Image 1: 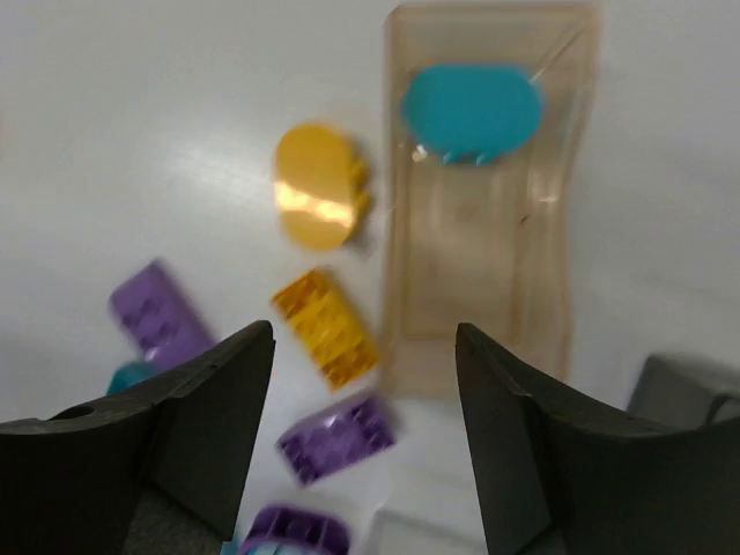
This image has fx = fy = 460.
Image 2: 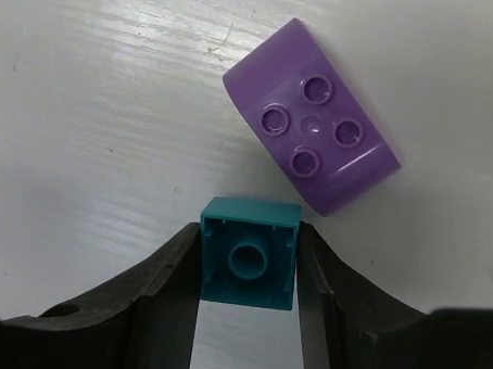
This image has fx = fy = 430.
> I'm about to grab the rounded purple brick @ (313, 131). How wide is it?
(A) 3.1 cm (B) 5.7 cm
(A)
